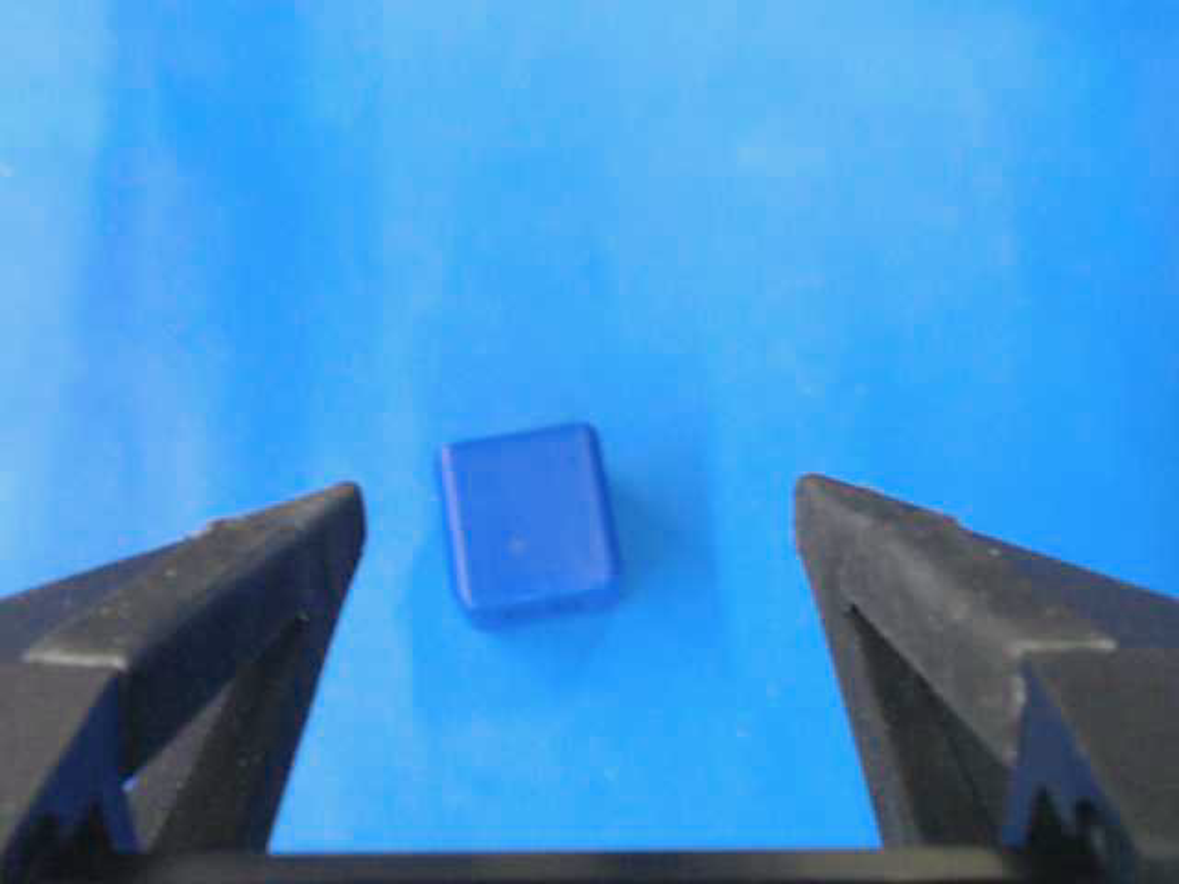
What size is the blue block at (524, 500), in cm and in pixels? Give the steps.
Actual size ~ 4.2 cm
Edge pixels: (514, 435), (543, 610)
Size in pixels = sqrt((543 - 514)**2 + (610 - 435)**2) = 177 px
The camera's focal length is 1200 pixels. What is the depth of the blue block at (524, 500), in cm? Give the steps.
Depth = focal length * actual size / size in pixels = 1200 * 4.2 / 177 = 28.5 cm
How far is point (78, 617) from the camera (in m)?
0.10
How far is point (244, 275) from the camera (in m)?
0.34
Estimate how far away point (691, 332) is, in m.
0.33
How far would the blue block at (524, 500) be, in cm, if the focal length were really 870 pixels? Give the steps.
Depth = focal length * actual size / size in pixels = 870 * 4.2 / 177 = 20.6 cm
